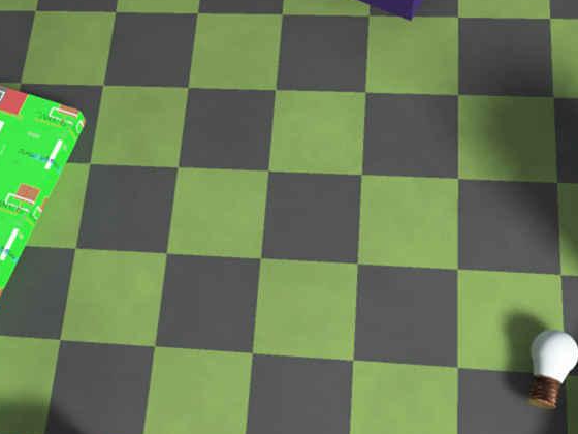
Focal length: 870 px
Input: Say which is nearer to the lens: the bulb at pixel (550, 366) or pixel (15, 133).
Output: bulb at pixel (550, 366)
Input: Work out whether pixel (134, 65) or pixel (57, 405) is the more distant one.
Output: pixel (134, 65)
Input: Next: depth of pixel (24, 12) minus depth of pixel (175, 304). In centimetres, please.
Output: 8.1
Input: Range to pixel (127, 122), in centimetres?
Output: 54.6
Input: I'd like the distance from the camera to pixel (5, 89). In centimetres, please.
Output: 54.3
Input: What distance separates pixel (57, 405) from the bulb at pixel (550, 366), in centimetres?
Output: 26.6
